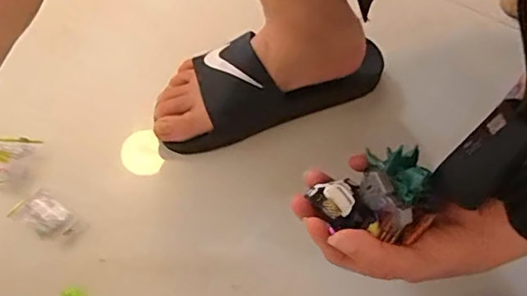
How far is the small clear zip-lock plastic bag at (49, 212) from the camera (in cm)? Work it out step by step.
Edges: (22, 201), (74, 235)
Actual size ≈ 5.8 cm
Apparent size = √((74 − 22)² + (235 − 201)²) = 62 px
Focal length ≈ 500 px
Depth = focal length × actual size / apparent size = 500 × 5.8 / 62 = 46.8 cm
